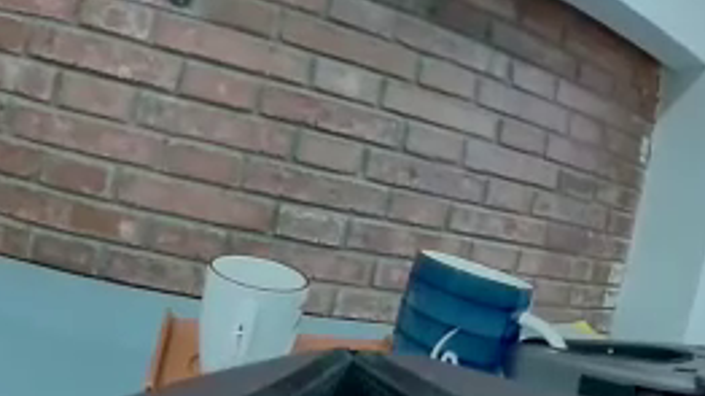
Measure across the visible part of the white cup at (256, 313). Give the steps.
True size ≈ 7.1 cm
Opposite edges: (200, 313), (302, 313)
Size in the image = 302 - 200 = 102 px
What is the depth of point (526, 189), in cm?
73.9
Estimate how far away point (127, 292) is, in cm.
52.8
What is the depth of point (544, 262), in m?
0.762
